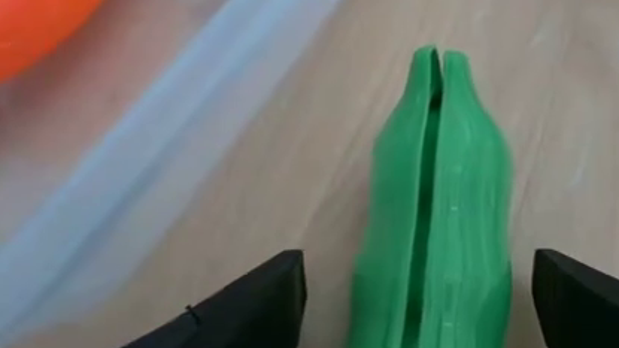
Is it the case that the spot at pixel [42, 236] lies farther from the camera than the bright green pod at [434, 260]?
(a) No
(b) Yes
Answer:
(b)
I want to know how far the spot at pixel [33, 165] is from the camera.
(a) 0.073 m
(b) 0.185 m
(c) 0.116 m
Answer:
(c)
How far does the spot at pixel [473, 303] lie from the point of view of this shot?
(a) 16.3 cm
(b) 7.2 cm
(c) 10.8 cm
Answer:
(b)
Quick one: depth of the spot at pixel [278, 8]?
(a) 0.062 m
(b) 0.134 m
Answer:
(b)
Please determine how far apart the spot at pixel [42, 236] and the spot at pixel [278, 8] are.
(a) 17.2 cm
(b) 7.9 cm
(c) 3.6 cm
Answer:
(b)
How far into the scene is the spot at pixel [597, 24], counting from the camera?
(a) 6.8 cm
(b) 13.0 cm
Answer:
(b)
